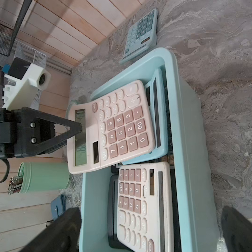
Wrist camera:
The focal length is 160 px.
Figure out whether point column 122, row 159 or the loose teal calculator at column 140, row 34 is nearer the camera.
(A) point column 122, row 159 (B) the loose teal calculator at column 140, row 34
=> (A) point column 122, row 159
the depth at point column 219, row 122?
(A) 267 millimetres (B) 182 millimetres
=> (A) 267 millimetres
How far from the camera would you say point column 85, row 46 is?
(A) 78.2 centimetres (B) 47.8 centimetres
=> (A) 78.2 centimetres
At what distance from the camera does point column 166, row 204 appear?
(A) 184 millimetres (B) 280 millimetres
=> (A) 184 millimetres
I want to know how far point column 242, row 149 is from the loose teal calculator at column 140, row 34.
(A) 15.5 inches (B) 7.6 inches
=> (A) 15.5 inches
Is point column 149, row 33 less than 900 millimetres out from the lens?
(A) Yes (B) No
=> (A) Yes
